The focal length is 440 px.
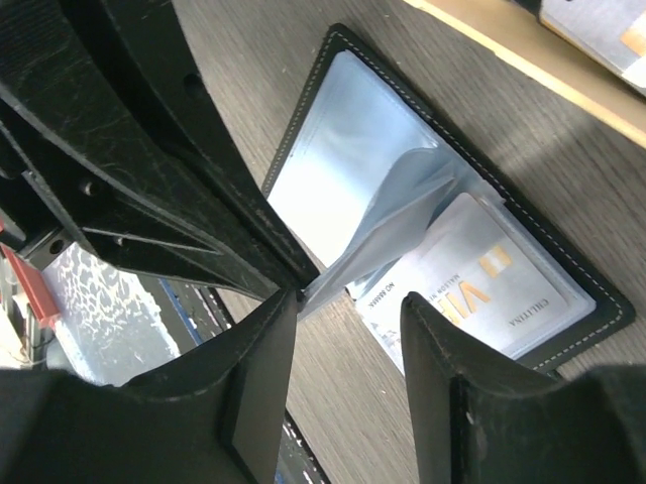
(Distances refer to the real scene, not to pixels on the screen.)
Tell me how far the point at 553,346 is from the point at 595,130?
75mm

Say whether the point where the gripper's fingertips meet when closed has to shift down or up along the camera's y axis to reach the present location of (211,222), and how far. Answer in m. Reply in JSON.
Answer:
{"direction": "up", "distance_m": 0.026}

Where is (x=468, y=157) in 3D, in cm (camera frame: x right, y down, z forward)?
(5.4, -3.1, 15.9)

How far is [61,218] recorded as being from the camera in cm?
15.1

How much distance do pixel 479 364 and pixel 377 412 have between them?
0.184 m

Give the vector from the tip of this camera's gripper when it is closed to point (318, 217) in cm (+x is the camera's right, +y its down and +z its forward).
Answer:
(-1.0, -3.2, 6.8)

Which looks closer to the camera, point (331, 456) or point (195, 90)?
point (195, 90)

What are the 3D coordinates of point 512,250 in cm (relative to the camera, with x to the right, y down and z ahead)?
(6.6, 0.3, 14.7)

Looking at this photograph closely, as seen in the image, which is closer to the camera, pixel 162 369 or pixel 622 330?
pixel 162 369

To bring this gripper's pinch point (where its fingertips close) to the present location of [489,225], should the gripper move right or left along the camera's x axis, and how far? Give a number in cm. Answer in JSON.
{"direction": "right", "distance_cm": 5.1}

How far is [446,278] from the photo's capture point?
169 mm

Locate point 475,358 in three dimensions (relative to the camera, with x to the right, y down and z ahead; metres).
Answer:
(0.030, 0.023, 0.084)

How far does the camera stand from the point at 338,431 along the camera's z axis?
0.920 feet

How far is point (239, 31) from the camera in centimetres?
22.8

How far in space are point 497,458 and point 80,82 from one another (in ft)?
0.387

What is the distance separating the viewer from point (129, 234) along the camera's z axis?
149 millimetres

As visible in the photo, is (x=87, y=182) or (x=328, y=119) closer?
(x=87, y=182)

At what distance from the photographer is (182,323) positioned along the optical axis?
38.8 cm

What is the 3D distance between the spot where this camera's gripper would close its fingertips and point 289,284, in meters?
0.020

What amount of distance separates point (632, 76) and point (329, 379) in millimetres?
220

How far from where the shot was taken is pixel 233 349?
0.306ft

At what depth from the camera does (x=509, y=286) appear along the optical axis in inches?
5.97

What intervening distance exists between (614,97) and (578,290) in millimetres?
65

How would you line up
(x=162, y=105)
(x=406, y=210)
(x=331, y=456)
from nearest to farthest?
(x=162, y=105) → (x=406, y=210) → (x=331, y=456)

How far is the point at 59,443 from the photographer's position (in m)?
0.036

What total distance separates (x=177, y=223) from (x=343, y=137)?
8.6 centimetres

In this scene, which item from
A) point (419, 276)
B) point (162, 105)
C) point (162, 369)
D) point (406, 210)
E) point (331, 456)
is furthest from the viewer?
point (331, 456)
